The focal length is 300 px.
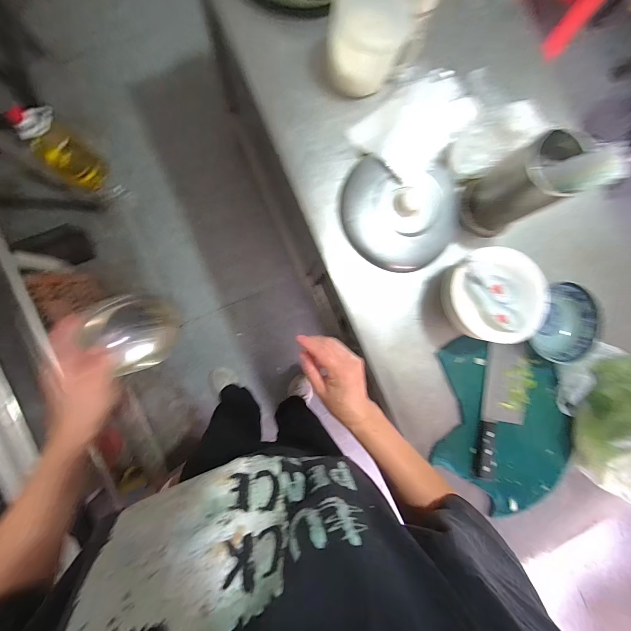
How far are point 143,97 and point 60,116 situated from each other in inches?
13.82

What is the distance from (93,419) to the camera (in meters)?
0.33

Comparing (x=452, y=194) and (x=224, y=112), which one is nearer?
(x=452, y=194)

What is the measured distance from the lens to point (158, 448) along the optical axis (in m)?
1.14

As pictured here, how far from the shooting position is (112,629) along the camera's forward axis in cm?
16.5

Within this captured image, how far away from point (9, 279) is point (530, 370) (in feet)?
3.57

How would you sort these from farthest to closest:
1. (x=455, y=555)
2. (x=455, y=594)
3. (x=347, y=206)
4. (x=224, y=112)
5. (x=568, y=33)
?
(x=568, y=33) > (x=224, y=112) > (x=347, y=206) > (x=455, y=555) > (x=455, y=594)

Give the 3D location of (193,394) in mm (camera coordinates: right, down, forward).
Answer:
(-488, 316, 1190)

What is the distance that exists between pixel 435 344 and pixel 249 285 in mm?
875

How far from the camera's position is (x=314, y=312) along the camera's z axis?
1127 mm

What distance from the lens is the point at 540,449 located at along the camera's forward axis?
0.55 metres

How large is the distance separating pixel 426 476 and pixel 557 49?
193.6 centimetres

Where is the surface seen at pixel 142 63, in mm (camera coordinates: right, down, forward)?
(-784, -1140, 1342)

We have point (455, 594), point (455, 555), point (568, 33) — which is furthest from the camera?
point (568, 33)

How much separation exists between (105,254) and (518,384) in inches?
54.54

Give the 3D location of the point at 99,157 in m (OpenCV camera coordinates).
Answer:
(-0.856, -0.625, 1.175)

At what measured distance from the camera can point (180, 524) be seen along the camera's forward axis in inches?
8.95

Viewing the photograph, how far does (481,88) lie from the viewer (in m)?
0.55

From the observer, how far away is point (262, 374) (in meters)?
1.22

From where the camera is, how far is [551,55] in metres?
1.33

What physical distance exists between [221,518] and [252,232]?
112.9cm

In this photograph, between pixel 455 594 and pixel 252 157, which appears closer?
pixel 455 594

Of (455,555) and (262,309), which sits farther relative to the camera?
(262,309)
